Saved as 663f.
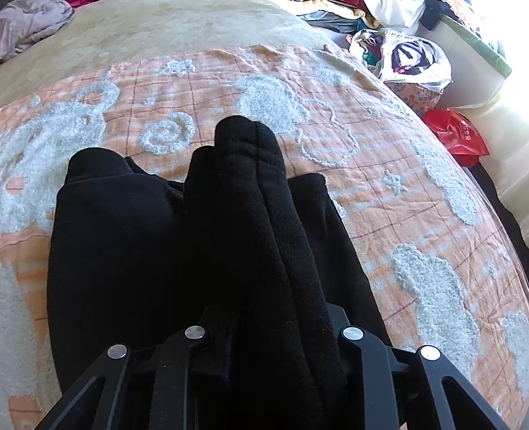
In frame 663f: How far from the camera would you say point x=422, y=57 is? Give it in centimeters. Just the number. 93.4
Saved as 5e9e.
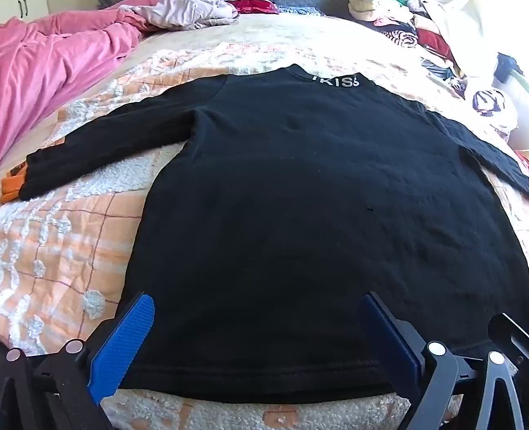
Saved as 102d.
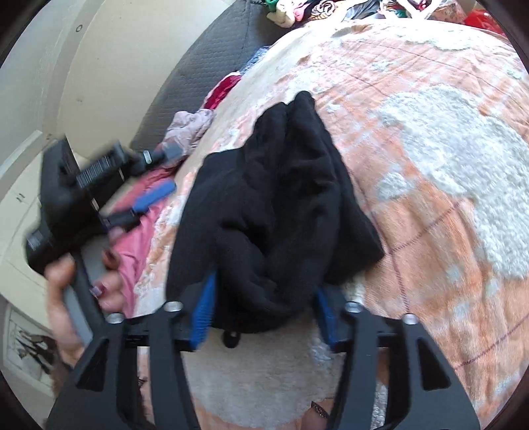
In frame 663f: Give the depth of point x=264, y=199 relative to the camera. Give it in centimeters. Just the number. 10.3
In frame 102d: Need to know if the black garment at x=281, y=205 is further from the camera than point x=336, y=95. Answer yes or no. no
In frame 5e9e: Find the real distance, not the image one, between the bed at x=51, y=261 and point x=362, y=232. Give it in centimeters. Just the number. 28.1
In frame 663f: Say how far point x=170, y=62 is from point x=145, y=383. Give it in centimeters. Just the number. 43.3
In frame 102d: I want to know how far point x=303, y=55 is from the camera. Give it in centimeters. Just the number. 47.5
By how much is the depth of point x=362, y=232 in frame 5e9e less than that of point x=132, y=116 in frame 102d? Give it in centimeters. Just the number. 166.3
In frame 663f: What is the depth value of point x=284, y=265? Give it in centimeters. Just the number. 8.8
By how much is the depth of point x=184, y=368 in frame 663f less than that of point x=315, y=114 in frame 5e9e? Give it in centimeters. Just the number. 24.9
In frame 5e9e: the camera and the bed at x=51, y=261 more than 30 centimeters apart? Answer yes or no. no
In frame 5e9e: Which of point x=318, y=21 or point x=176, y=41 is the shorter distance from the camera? point x=176, y=41
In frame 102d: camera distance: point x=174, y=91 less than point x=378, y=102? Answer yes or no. no
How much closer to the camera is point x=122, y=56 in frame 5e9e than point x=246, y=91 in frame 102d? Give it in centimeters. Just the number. 23.0
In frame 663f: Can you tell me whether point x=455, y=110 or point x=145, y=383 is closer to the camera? point x=145, y=383
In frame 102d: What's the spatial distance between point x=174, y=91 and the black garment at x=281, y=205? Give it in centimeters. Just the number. 214.8
